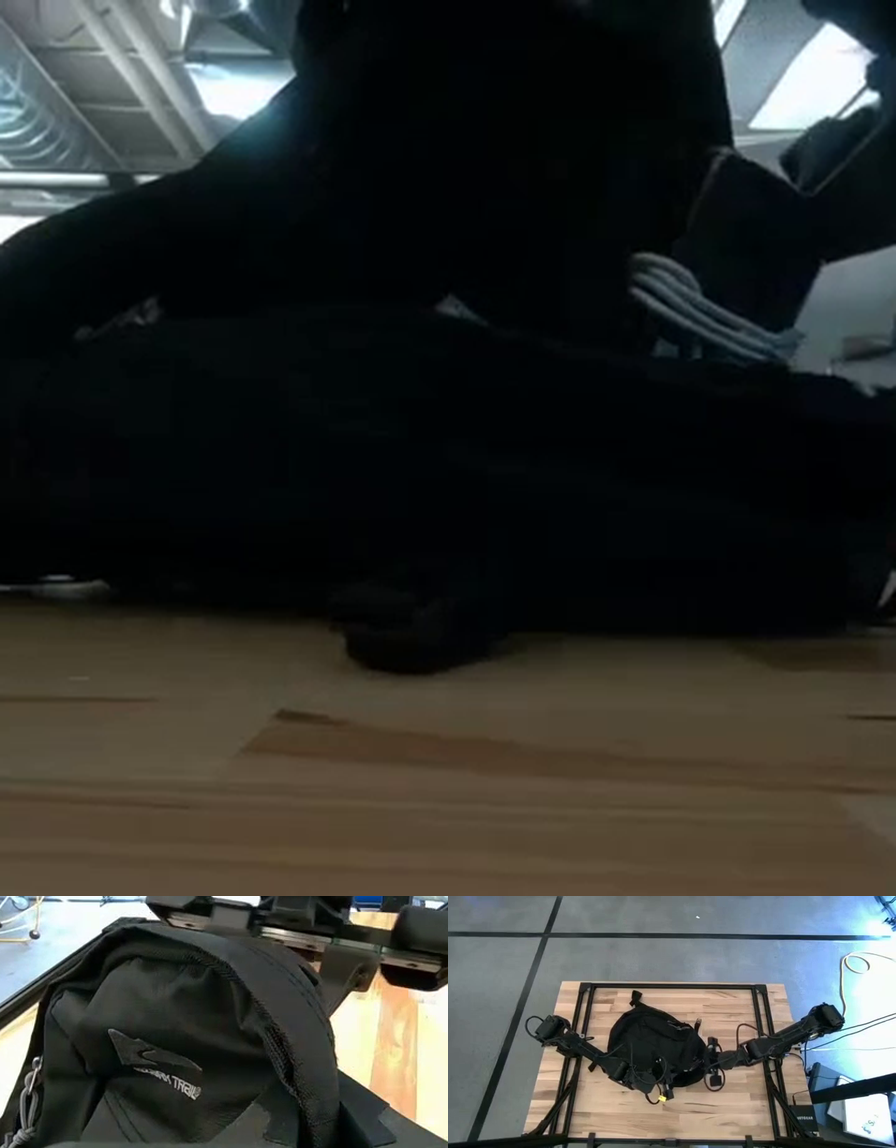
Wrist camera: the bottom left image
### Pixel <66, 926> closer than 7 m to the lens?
Yes.

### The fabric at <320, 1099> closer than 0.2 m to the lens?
Yes.

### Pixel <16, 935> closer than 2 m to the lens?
No.

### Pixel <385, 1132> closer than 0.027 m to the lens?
No.

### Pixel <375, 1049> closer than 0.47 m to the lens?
Yes.

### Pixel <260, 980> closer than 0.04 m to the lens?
No.

